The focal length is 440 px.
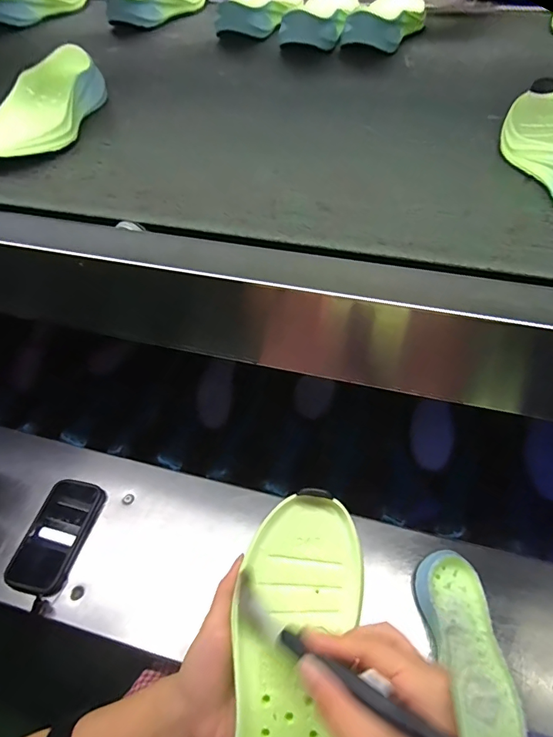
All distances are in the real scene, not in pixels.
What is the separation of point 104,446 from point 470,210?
736 mm

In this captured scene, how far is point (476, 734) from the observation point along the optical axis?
0.43 meters

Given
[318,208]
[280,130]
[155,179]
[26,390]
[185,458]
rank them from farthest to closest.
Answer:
[26,390] > [185,458] > [280,130] > [155,179] > [318,208]

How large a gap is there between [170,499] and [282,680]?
0.40 metres

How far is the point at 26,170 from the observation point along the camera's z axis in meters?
0.46

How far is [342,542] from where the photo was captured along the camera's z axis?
0.32 m

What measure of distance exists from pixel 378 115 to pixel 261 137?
14.5 cm

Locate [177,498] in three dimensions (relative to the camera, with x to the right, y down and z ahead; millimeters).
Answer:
(-149, 199, 658)

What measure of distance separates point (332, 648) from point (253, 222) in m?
0.32

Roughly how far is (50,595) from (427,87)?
0.83 m

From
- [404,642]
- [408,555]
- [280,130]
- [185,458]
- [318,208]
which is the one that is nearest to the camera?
[404,642]

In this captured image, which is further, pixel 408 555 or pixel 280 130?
pixel 408 555

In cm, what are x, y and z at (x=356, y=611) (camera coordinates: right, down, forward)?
(5.7, 17.5, 30.2)

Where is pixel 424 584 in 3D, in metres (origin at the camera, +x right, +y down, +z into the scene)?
(0.188, 0.275, 0.533)

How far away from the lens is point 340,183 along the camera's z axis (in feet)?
1.34

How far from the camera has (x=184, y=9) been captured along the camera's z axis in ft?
2.67

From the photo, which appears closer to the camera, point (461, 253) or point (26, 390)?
point (461, 253)

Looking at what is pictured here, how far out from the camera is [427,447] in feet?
2.38

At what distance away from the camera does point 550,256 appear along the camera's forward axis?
327 mm

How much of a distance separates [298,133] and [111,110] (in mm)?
246

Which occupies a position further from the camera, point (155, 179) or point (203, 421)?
point (203, 421)

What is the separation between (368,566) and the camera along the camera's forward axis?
1.889 ft

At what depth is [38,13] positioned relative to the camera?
81.7 cm
